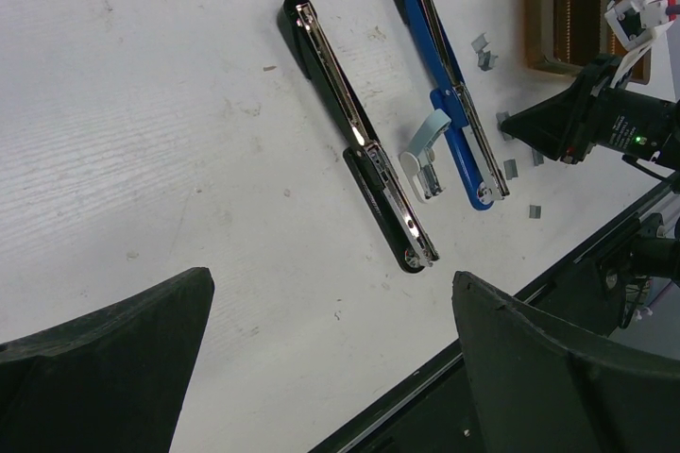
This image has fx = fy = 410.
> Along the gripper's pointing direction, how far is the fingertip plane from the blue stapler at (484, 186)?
About 26.4 cm
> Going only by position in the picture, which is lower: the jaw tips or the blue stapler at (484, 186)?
The jaw tips
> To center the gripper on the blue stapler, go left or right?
Right
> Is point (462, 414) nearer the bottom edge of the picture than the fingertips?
Yes
